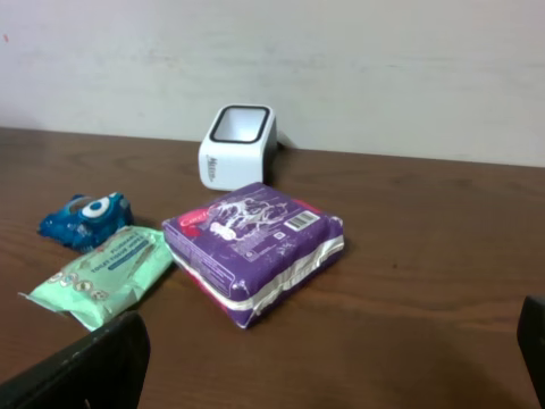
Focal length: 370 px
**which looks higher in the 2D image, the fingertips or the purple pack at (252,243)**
The purple pack at (252,243).

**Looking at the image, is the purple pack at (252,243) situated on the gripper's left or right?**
Left.

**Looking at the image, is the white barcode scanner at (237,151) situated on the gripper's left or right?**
Left.

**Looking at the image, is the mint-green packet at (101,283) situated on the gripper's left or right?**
Left.

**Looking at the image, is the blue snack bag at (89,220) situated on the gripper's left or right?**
Left.

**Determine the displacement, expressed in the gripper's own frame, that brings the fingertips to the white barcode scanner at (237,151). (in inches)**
4.4 in to the left, 2.5 in down, 15.0 in forward.

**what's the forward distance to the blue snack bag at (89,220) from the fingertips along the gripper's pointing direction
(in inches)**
About 9.3 in.

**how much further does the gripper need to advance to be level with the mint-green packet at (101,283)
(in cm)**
About 17.8 cm.

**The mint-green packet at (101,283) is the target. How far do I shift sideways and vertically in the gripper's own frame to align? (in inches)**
7.4 in to the left, 4.6 in down.

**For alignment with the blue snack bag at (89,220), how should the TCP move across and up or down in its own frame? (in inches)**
8.9 in to the left, 3.5 in down.

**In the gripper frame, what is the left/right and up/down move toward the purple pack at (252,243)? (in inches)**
2.4 in to the left, 3.4 in down.

